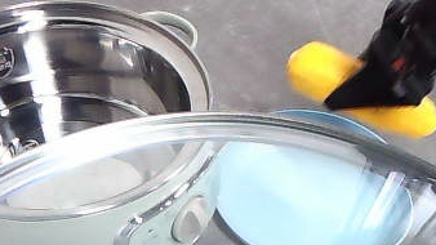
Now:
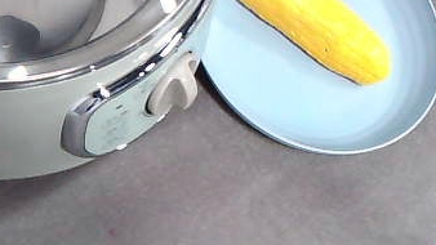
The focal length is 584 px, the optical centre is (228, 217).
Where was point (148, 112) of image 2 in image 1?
[175, 239]
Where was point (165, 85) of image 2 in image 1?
[183, 216]
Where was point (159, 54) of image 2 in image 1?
[173, 195]
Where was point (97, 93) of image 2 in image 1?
[133, 220]
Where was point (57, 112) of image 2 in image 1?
[108, 236]
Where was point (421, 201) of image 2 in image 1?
out of view
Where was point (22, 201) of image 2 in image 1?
out of view
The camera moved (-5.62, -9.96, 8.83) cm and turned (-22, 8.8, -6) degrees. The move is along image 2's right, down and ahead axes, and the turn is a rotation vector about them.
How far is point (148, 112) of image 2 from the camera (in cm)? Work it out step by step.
Same point in image 1: (175, 239)
Lens distortion: small
Without the rotation = (175, 239) rotated by (22, -8.8, 6) degrees = (85, -8)
Parallax in y = -8 − 112 = -120 px
Pixels from centre = -8 − 217 = -225 px
Depth = (focal length × move down − pixels from centre × move ahead) / parallax = (584 × (-9.96) − (-225) × 8.83) / (-120) = (-5816.64 − (-1986.75)) / (-120) = -3829.89 / (-120) = 31.9 cm
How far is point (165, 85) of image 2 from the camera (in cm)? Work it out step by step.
Same point in image 1: (183, 216)
Lens distortion: small
Without the rotation = (183, 216) rotated by (22, -8.8, 6) degrees = (95, -34)
Parallax in y = -34 − 85 = -119 px
Pixels from centre = -34 − 217 = -251 px
Depth = (focal length × move down − pixels from centre × move ahead) / parallax = (584 × (-9.96) − (-251) × 8.83) / (-119) = (-5816.64 − (-2216.33)) / (-119) = -3600.31 / (-119) = 30.3 cm
